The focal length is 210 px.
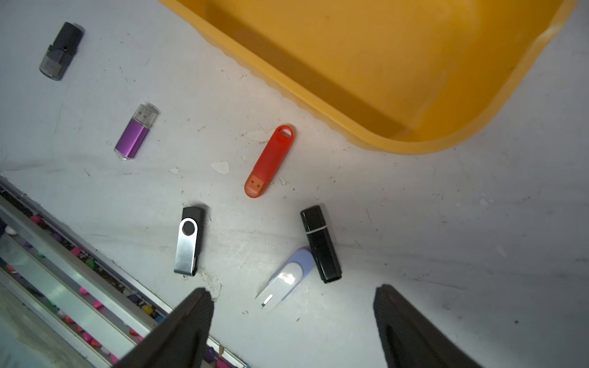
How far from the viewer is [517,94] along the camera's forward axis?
160 mm

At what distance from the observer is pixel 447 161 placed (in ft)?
0.541

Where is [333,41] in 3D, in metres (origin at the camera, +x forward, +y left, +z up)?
(0.175, -0.036, 0.110)

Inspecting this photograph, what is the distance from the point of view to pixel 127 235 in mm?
196

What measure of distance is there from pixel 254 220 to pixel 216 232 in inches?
1.42

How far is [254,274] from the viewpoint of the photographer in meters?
0.180

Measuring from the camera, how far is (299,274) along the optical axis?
0.553 feet

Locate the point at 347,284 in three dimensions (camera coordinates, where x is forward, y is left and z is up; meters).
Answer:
(0.171, -0.047, -0.080)

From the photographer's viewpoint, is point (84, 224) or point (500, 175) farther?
point (84, 224)

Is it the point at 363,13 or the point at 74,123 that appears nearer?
the point at 363,13

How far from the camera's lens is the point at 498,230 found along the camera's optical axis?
15.9 cm

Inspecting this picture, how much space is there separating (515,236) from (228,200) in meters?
0.231

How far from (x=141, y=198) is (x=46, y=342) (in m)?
0.161

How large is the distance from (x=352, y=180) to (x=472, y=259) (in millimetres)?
107

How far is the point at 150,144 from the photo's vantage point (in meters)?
0.197

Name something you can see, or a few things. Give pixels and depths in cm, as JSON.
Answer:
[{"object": "flash drives", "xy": [271, 159], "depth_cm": 17.4}]

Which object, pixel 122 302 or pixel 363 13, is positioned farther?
pixel 122 302

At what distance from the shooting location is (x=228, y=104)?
18.9cm
